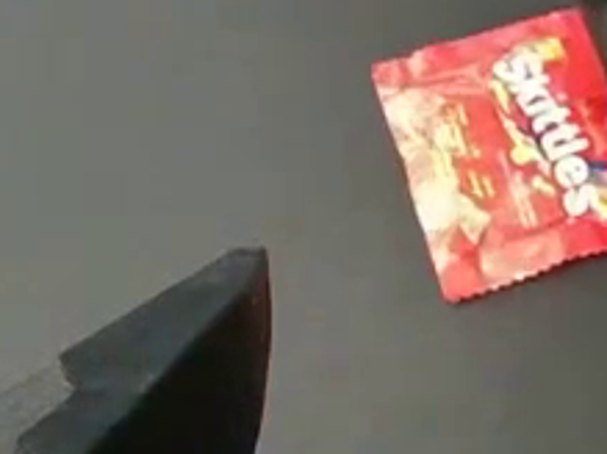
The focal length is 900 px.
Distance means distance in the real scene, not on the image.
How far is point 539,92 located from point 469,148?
0.096 feet

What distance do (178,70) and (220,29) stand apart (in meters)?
0.021

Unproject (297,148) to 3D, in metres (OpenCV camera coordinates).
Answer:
(-0.001, -0.026, 0.297)

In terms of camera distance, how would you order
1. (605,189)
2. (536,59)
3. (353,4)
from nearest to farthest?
(605,189), (536,59), (353,4)

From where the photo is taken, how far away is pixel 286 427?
266mm

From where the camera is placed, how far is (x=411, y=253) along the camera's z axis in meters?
0.275

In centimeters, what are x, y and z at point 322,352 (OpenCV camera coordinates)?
(0.7, 3.7, 27.1)

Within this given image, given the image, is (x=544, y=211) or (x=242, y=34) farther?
(x=242, y=34)

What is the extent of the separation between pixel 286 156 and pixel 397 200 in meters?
0.041

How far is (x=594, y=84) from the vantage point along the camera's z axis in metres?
0.276

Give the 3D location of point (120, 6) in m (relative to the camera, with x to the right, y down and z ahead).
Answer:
(-0.067, -0.082, 0.336)

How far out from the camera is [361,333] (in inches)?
10.64

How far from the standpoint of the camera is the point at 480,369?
0.846 ft

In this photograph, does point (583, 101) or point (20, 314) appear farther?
point (20, 314)

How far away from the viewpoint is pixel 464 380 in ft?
0.846

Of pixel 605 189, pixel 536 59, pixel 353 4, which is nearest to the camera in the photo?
pixel 605 189

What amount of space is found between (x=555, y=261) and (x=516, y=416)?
46 mm

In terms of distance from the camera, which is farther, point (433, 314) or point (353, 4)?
point (353, 4)

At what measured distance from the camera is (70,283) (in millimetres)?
300

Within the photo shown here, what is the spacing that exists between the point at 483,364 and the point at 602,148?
0.075 m

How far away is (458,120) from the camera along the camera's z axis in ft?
0.931

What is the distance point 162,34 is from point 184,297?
24.8 centimetres

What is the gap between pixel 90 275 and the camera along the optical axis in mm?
299
